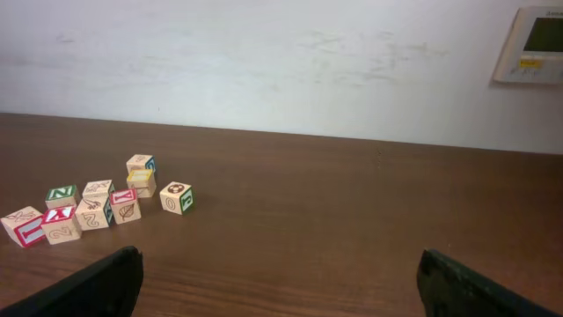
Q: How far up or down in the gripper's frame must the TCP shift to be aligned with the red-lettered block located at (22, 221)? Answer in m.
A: down by 0.126 m
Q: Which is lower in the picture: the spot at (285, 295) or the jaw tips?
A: the spot at (285, 295)
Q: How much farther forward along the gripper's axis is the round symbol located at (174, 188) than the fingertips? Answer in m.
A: 0.263 m
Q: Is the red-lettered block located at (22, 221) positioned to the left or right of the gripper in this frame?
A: left
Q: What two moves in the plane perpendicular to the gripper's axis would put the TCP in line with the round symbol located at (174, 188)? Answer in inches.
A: left by 5.7 in, then down by 5.1 in
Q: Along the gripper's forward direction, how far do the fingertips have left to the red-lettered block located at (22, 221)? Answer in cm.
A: 18.5 cm
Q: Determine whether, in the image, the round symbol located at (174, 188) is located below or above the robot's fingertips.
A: above
